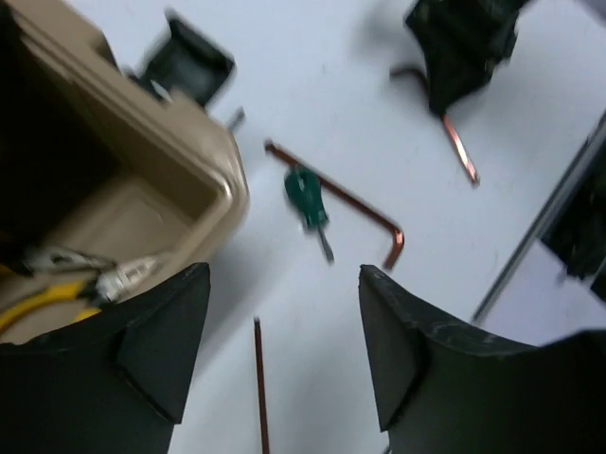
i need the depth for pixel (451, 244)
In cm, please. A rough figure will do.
40 centimetres

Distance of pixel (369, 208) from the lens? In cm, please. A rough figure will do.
39 centimetres

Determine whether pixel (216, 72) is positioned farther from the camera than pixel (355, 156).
no

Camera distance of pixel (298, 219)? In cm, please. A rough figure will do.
38 centimetres

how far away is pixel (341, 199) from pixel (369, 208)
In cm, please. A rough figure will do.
3 centimetres

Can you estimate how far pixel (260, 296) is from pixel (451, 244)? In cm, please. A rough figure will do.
21 centimetres

